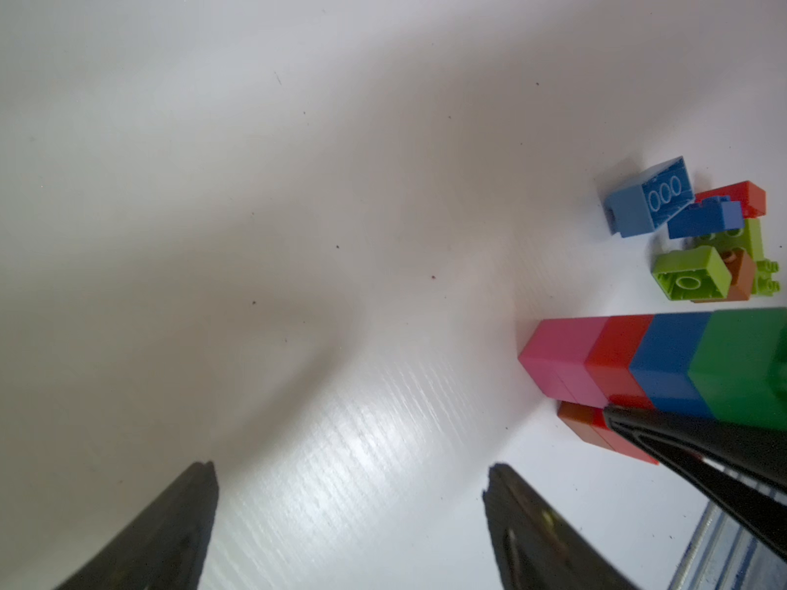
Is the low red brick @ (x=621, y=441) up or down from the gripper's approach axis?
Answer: Go down.
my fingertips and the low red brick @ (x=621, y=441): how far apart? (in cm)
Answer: Around 15.5 centimetres, I'd say.
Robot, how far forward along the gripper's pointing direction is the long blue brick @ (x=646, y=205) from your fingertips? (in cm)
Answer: Around 14.8 centimetres to go.
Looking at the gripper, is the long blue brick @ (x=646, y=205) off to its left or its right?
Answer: Going by the photo, right.
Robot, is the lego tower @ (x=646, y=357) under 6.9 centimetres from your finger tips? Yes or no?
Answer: no
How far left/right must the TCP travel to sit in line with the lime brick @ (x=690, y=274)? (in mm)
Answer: 242 millimetres right.
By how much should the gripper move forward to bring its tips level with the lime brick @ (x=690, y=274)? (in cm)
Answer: Around 15.2 centimetres forward.
